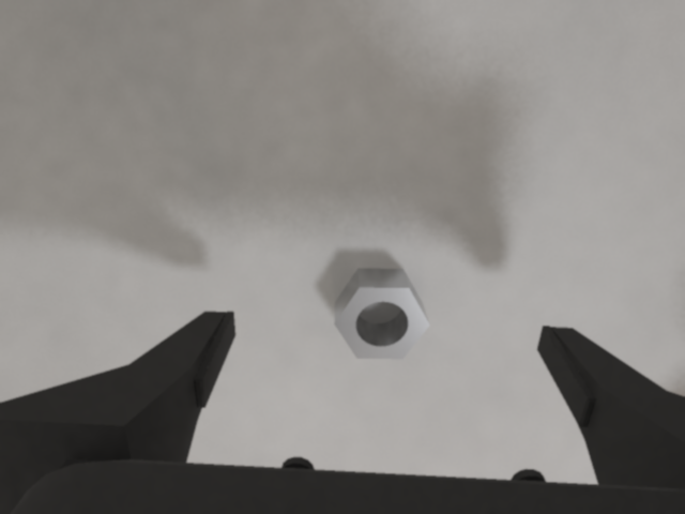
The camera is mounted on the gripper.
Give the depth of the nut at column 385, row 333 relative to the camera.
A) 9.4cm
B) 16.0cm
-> B)
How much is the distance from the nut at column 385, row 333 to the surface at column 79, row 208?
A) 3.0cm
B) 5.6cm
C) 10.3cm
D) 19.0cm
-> C)
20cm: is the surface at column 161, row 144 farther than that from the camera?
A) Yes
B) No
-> B)
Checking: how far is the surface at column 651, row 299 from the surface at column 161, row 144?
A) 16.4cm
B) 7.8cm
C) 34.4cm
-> A)
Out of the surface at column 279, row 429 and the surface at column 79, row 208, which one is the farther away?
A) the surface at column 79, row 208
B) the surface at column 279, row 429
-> B)
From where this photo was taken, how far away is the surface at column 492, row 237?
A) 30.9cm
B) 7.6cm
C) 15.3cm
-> C)
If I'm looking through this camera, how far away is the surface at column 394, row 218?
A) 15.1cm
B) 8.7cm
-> A)
